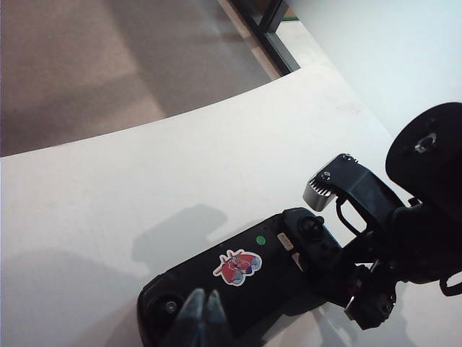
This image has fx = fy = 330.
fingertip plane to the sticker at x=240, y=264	7 in
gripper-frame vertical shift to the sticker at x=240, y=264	down: 6 in
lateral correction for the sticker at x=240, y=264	right
